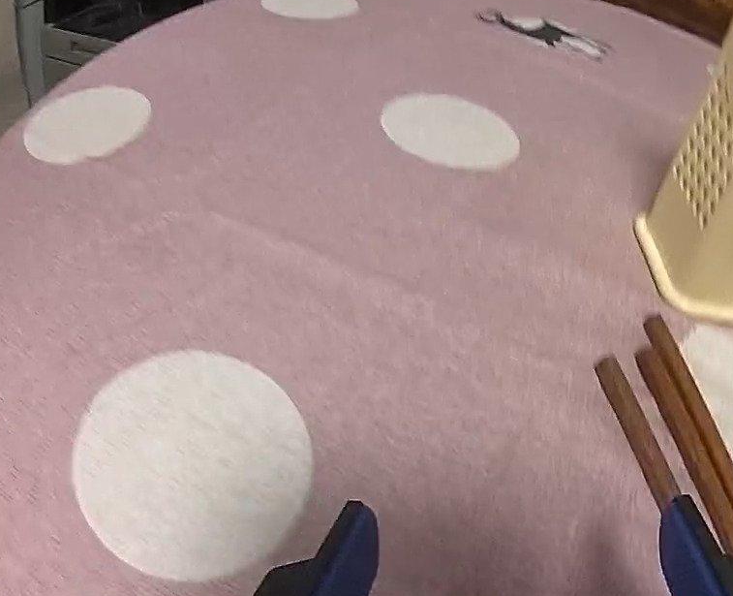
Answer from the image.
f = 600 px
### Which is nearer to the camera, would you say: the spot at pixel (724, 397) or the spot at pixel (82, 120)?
Closer: the spot at pixel (724, 397)

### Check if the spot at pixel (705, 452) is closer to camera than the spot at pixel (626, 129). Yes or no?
yes

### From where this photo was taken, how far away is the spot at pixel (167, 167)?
Roughly 0.242 m from the viewpoint.

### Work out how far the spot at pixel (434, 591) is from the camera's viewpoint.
Its depth is about 0.132 m.

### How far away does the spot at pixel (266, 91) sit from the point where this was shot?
Looks like 0.294 m.

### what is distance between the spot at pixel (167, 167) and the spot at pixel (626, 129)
About 0.251 m, straight-line.

